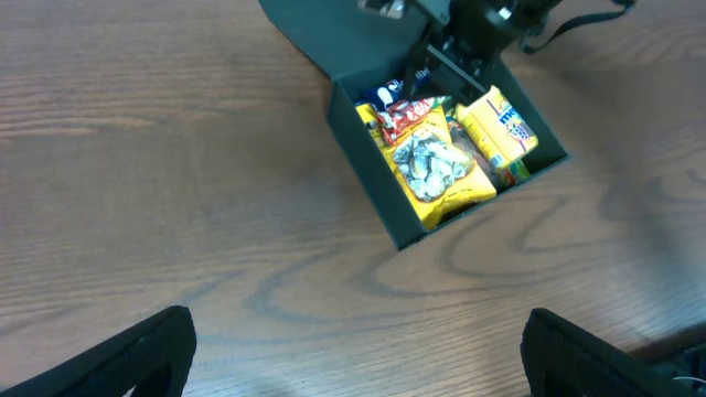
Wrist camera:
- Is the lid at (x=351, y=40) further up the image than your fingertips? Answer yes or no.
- Yes.
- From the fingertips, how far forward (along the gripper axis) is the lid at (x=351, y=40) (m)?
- I'd say 0.443 meters.
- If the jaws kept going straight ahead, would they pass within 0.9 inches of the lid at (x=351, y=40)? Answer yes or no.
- no
